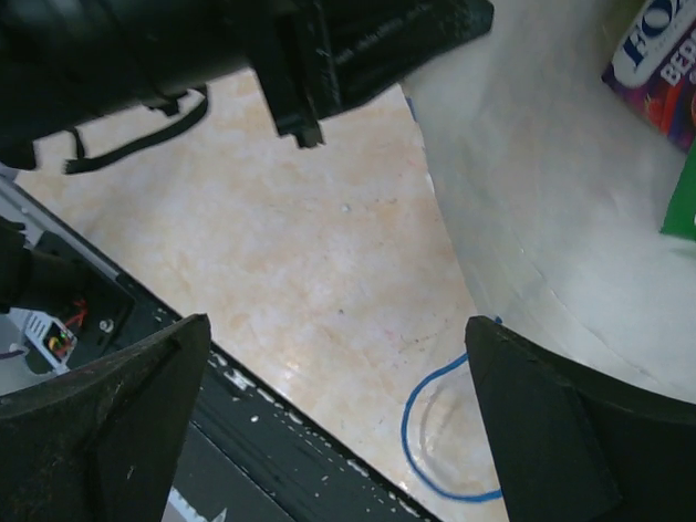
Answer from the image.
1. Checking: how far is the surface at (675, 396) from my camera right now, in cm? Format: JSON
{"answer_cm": 25.4}
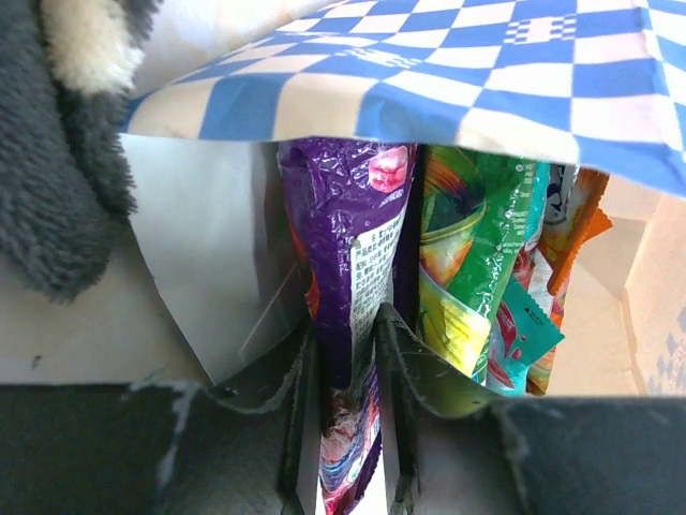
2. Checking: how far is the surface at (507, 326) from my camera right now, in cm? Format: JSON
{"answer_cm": 21.0}
